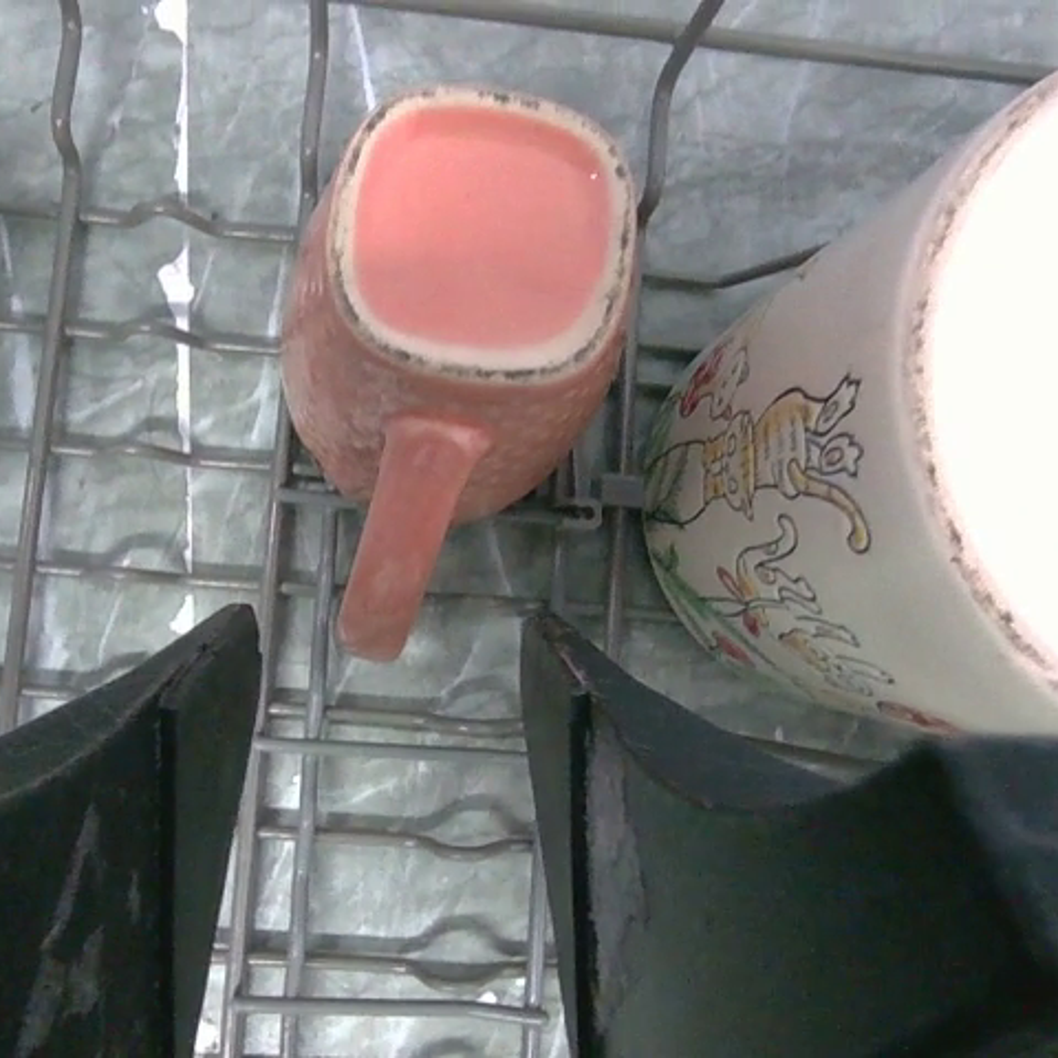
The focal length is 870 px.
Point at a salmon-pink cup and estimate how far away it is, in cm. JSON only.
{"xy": [461, 276], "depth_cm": 12.1}
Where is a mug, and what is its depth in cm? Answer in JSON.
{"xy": [878, 508], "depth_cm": 11.5}
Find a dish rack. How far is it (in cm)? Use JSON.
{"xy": [501, 997], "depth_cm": 20.8}
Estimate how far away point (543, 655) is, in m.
0.128
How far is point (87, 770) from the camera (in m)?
0.077
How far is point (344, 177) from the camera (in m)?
0.121
